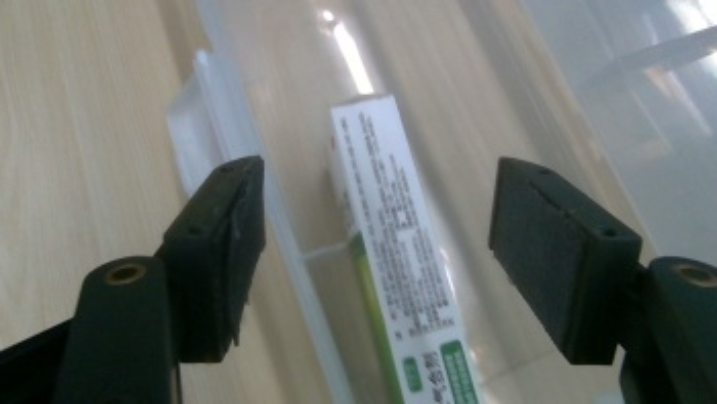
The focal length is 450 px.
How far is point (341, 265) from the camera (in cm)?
25.6
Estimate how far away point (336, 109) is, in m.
0.18
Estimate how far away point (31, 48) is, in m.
0.28
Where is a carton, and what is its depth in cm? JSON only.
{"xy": [386, 251], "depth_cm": 16.2}
